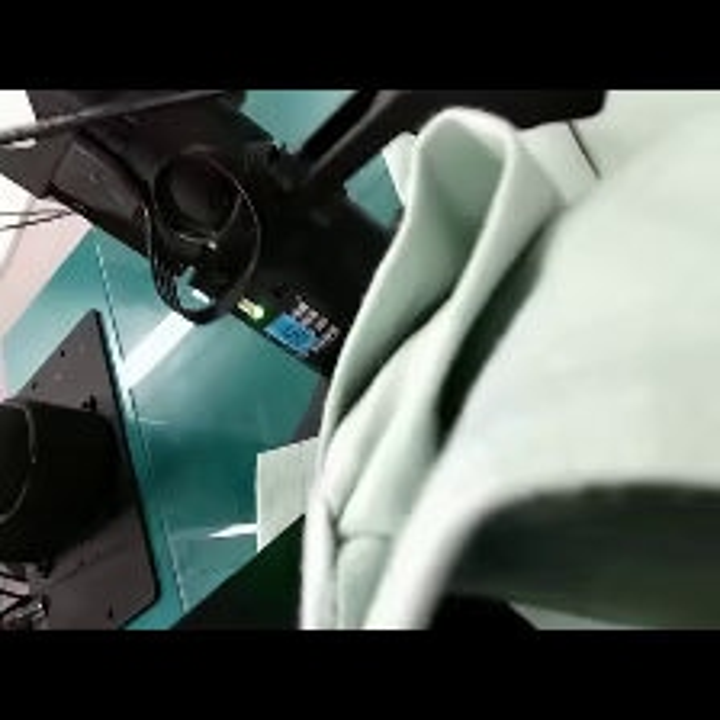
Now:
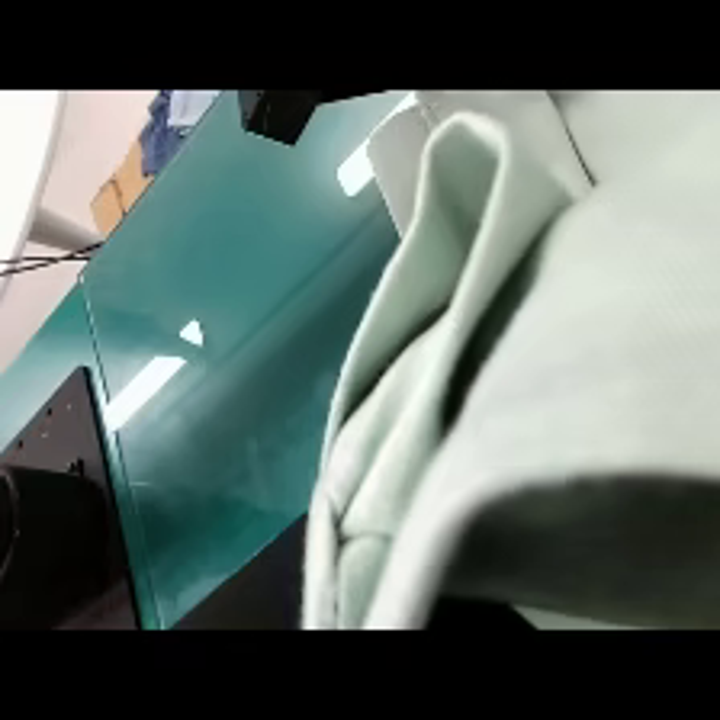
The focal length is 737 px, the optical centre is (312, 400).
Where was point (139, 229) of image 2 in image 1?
hidden
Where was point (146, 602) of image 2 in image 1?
[156, 528]
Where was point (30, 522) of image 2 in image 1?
[47, 451]
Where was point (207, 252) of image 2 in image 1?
hidden
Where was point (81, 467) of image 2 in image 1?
[94, 404]
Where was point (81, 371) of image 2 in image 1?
[93, 314]
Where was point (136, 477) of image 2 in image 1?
[145, 411]
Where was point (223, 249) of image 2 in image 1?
hidden
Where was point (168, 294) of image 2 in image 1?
hidden
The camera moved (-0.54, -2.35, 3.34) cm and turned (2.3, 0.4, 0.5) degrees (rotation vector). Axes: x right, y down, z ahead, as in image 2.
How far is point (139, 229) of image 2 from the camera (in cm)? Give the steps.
Match in image 1: hidden, so can't triangulate
Depth: about 59.2 cm
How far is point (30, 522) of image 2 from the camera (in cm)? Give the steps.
Match in image 1: (47, 451)
Lens distortion: small
With the camera's turn undone = (47, 451) rotated by (-2.3, -0.4, -0.5) degrees = (41, 483)
Disparity in y = 483 - 522 = -39 px
Pixels from centre = 483 - 400 = 83 px
Depth = (focal length * move down - pixels from centre * move ahead) / disparity = (737 * (-2.35) - 83 * 3.34) / (-39) = (-1731.95 - 277.22) / (-39) = -2009.17 / (-39) = 51.5 cm
